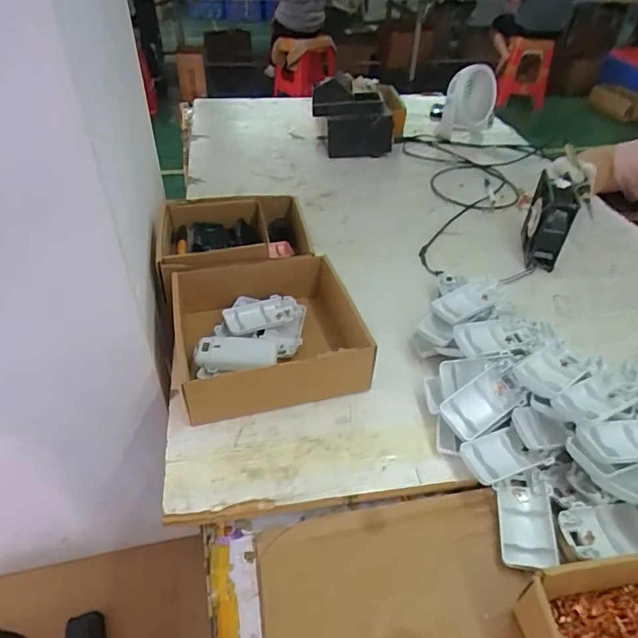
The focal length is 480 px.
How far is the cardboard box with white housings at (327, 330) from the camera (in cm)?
57.7
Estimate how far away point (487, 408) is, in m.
0.492
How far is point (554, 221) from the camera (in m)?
0.736
